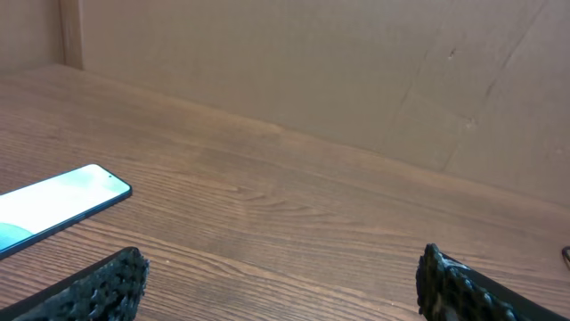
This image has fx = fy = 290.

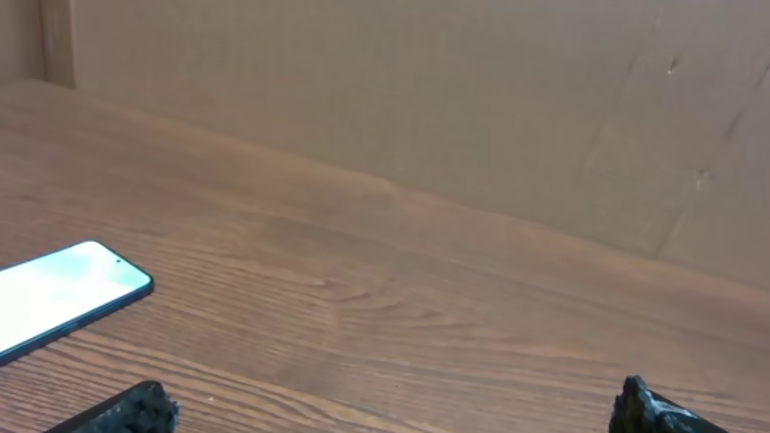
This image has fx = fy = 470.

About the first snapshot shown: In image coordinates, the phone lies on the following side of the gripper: left.
